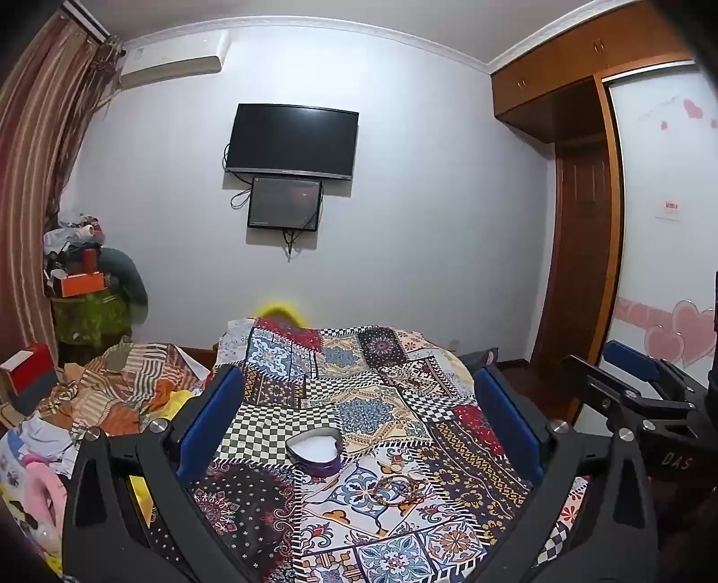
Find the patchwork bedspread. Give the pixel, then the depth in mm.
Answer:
[386,359], 913 mm

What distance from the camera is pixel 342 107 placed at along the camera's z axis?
1420mm

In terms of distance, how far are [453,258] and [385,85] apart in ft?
4.117

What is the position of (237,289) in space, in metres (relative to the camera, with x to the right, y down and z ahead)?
(-0.717, -0.001, 1.498)

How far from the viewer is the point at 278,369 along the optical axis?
2.310ft

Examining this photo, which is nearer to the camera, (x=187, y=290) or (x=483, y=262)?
(x=187, y=290)

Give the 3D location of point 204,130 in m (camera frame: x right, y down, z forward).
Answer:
(-0.934, -0.951, 1.263)

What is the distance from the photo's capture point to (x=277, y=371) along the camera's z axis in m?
0.696

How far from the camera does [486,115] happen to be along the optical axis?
1.617 metres

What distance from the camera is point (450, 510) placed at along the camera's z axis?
0.803 feet

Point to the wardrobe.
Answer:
(584, 224)

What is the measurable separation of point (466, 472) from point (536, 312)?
2141 millimetres

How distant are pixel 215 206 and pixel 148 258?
0.547 m

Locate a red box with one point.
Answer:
(27,372)

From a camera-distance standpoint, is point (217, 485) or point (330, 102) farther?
point (330, 102)

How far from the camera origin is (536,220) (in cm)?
187.7

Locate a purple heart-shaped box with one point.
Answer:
(314, 451)

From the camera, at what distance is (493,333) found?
1.969 meters

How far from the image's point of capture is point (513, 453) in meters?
0.071

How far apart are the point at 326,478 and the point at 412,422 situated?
0.689 feet

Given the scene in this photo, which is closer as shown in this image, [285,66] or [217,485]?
[217,485]
